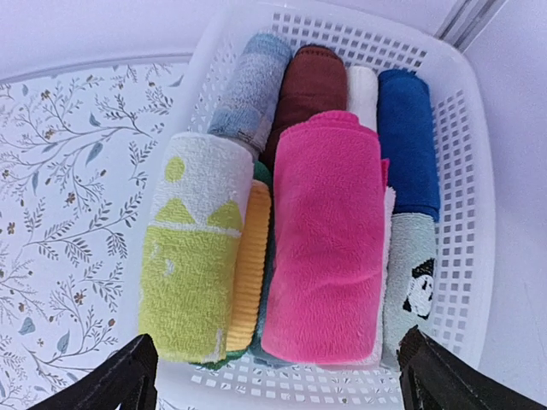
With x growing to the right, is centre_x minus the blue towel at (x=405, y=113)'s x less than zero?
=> yes
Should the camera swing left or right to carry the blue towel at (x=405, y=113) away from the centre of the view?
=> left
